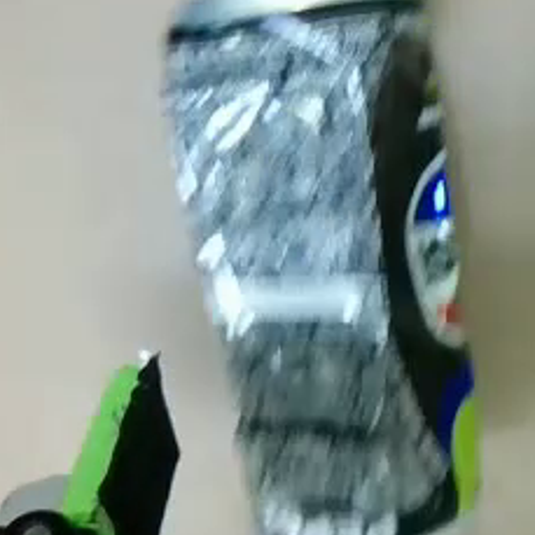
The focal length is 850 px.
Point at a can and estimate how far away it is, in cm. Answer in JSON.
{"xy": [302, 94], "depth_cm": 14.7}
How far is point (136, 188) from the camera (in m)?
0.203
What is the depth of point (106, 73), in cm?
20.0
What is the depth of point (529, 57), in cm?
18.5
